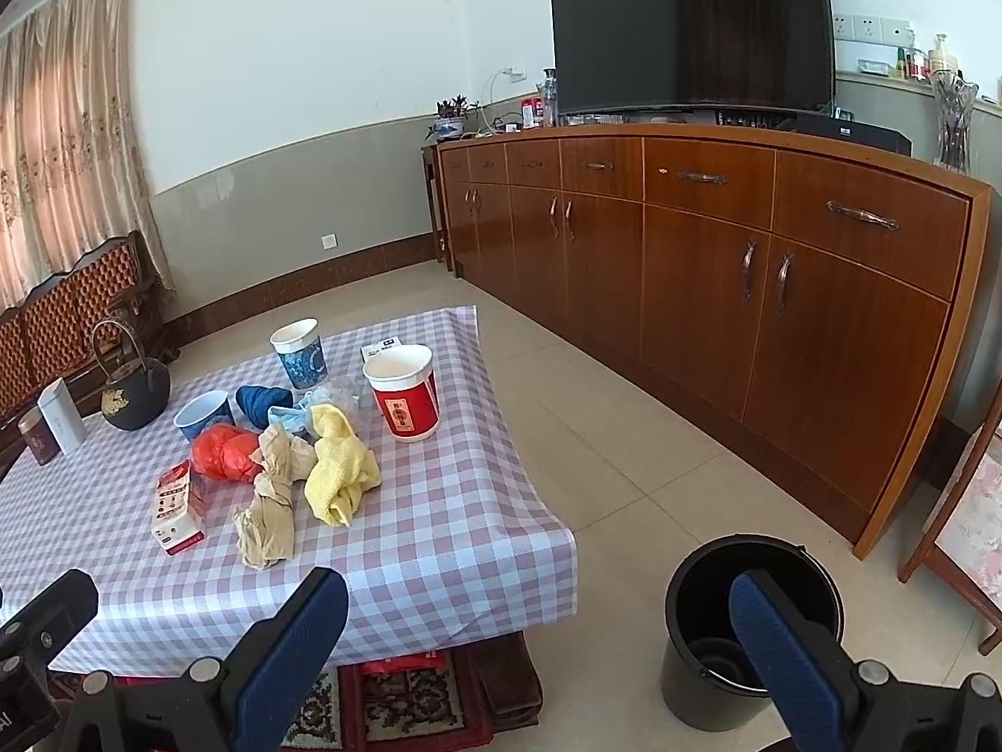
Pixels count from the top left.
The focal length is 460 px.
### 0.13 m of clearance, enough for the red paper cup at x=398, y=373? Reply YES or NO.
YES

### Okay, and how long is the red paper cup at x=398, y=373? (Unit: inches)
The length of the red paper cup at x=398, y=373 is about 3.7 in.

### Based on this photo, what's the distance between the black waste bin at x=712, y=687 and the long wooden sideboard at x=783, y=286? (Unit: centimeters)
The straight-line distance between the black waste bin at x=712, y=687 and the long wooden sideboard at x=783, y=286 is 70.4 cm.

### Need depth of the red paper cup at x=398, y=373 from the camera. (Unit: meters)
In camera coordinates, the red paper cup at x=398, y=373 has a depth of 0.412 m.

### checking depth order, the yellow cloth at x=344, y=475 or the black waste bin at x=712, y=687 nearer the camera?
For the yellow cloth at x=344, y=475 versus the black waste bin at x=712, y=687, closer to the camera is the yellow cloth.

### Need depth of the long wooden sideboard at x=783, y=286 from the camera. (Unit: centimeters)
Measured from the camera, the long wooden sideboard at x=783, y=286 is 75.0 cm away.

